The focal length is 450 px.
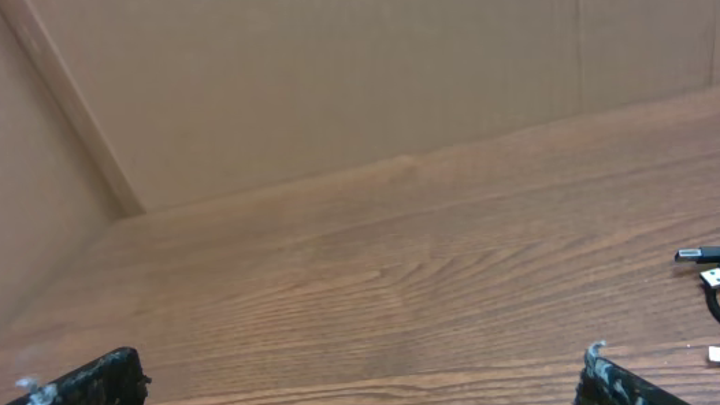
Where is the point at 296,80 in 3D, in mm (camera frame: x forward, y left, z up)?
(585, 82, 159)

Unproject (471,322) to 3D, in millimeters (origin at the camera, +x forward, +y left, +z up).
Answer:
(319, -81, -87)

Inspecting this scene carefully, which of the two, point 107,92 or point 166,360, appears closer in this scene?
point 166,360

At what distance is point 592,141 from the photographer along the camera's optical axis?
494 millimetres

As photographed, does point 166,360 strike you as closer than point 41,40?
Yes

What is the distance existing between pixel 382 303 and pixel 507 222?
0.466 feet

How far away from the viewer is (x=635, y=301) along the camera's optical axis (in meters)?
0.291

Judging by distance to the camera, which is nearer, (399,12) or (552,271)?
(552,271)

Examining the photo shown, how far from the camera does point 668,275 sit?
301 mm

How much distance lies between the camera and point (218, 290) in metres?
0.458

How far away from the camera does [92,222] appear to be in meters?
0.693

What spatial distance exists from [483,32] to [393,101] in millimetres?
136

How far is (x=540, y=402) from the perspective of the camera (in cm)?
25.0

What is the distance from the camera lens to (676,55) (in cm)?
51.9

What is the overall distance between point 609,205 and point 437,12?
0.972ft

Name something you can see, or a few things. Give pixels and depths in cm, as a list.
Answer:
- brown cardboard wall [337, 82]: 58.1 cm

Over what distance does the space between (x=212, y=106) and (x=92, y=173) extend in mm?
243

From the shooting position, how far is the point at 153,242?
2.010 feet
